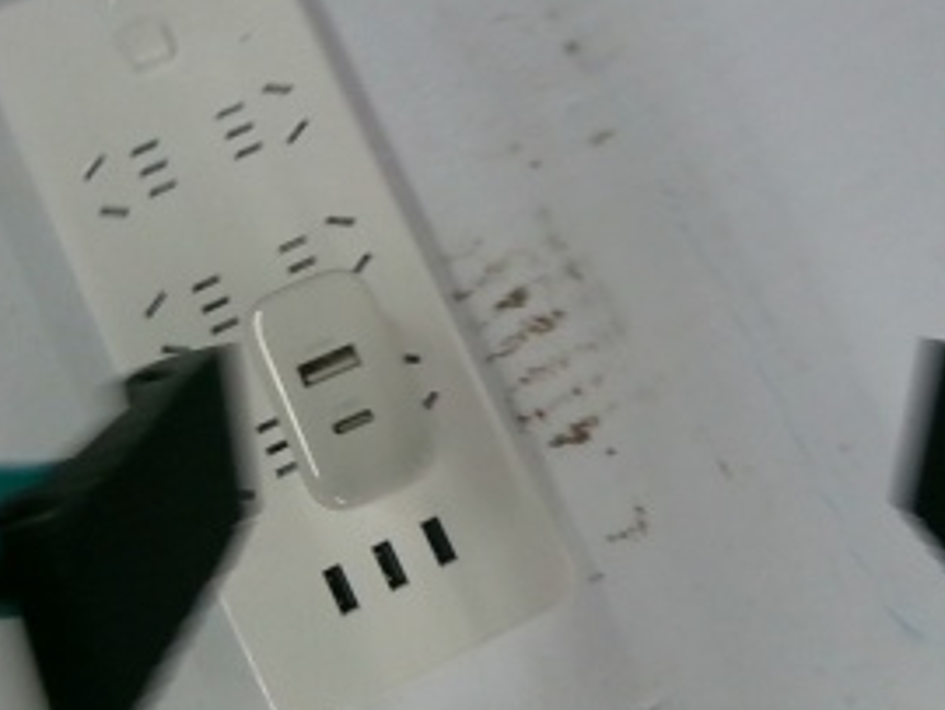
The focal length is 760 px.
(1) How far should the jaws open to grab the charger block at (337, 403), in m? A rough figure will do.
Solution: 0.03 m.
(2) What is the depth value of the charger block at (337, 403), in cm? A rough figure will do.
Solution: 20 cm.
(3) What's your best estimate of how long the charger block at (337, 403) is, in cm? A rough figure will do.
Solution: 6 cm.
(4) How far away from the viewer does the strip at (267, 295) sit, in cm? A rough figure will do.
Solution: 20 cm.
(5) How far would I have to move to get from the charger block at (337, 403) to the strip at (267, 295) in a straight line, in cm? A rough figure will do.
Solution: 3 cm.
